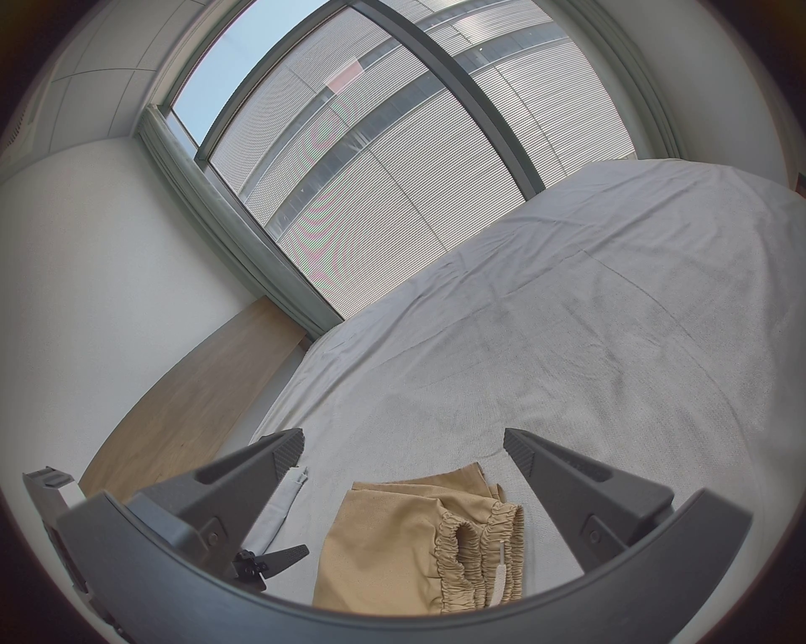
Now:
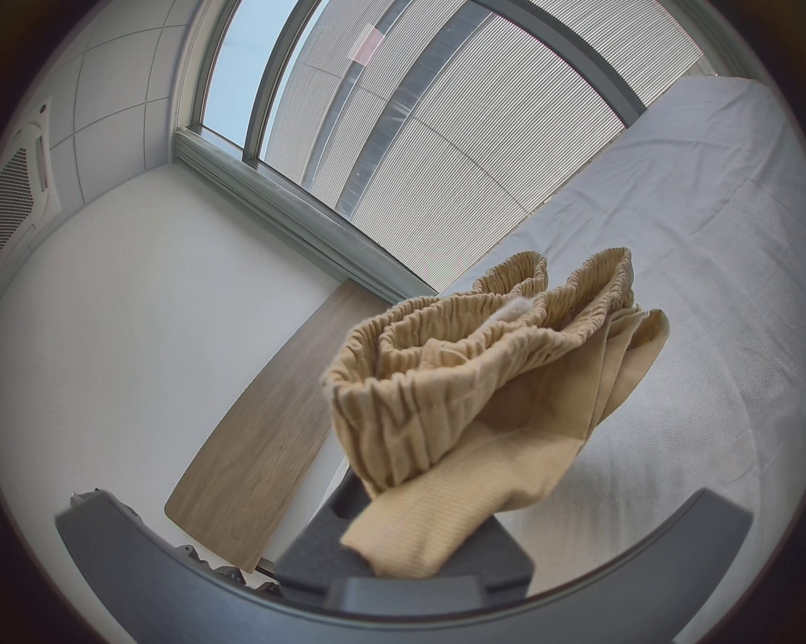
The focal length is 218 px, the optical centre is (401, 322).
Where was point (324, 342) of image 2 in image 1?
[231, 352]
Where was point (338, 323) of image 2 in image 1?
[247, 335]
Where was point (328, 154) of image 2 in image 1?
[271, 177]
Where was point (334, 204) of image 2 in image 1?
[266, 221]
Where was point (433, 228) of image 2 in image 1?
[347, 264]
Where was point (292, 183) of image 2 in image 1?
[232, 192]
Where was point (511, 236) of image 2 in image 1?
[407, 281]
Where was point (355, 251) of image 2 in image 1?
[274, 271]
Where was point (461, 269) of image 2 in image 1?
[366, 303]
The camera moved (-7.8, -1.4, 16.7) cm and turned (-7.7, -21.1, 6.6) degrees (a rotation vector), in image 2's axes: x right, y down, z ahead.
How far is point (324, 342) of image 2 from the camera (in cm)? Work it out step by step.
Match in image 1: (231, 352)
Lens distortion: too large to triangulate
Depth by eye: about 105.2 cm
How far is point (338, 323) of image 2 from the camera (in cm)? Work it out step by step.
Match in image 1: (247, 335)
Lens distortion: too large to triangulate
Depth by eye: about 115.0 cm
